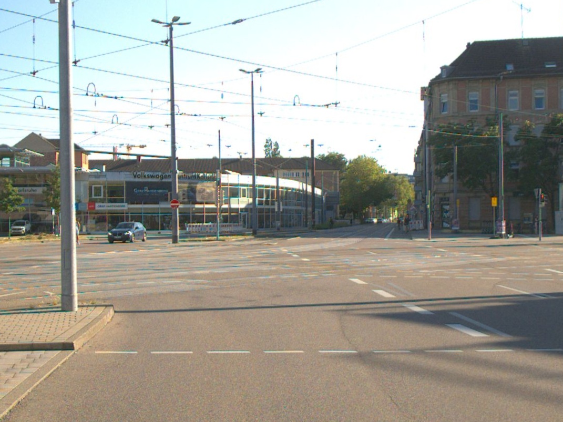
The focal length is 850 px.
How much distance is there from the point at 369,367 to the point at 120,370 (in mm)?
2739

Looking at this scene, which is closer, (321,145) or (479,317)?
(479,317)

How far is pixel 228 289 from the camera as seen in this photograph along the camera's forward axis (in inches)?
749

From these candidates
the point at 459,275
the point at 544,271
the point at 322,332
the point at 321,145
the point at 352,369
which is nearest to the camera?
the point at 352,369

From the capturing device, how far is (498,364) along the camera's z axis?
986cm

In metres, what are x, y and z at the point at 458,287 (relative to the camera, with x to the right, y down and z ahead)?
(4.14, 1.72, 20.19)

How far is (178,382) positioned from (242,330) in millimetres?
4037

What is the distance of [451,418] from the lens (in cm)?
693

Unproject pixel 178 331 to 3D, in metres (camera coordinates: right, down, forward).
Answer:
(-1.48, 1.65, 12.06)

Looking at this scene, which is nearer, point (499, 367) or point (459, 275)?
point (499, 367)

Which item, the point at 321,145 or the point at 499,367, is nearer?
the point at 499,367

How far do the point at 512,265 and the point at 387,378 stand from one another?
2030 centimetres

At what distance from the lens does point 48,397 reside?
730cm

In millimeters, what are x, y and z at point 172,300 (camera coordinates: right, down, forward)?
(-2159, 1676, 16618)

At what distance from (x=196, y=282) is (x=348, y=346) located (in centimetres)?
1011

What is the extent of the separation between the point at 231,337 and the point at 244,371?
2.66 metres

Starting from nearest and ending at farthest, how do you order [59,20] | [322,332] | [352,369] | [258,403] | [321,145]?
[258,403], [352,369], [322,332], [59,20], [321,145]

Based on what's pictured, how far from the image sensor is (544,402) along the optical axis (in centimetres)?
777

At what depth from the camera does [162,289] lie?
18.9 metres

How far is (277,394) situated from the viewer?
770 cm

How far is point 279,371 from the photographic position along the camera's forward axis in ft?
29.5

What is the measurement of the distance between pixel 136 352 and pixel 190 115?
2261cm

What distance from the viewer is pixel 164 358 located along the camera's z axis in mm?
9775
